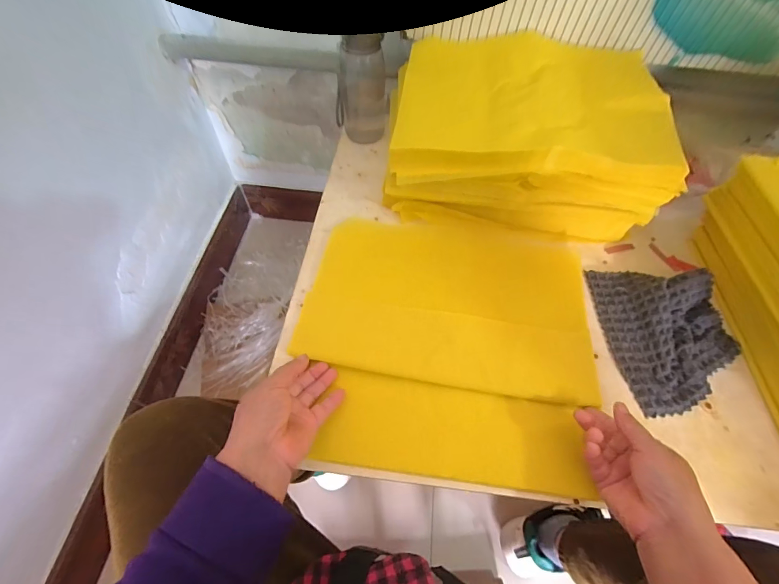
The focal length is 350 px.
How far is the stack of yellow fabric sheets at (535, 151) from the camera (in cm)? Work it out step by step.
Edge pixels: (389, 122), (688, 164)
Actual span ≈ 45.6 cm
Apparent span = √((688 − 389)² + (164 − 122)²) = 302 px
Distance = focal length × actual span / apparent span = 350 × 45.6 / 302 = 52.8 cm
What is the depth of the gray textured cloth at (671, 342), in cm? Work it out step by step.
Edge pixels: (625, 272), (681, 414)
Actual span ≈ 18.8 cm
Apparent span = √((681 − 625)² + (414 − 272)²) = 153 px
Distance = focal length × actual span / apparent span = 350 × 18.8 / 153 = 43.0 cm
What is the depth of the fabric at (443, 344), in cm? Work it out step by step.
Edge pixels: (289, 354), (594, 354)
Actual span ≈ 38.2 cm
Apparent span = 594 − 289 = 305 px
Distance = focal length × actual span / apparent span = 350 × 38.2 / 305 = 43.8 cm
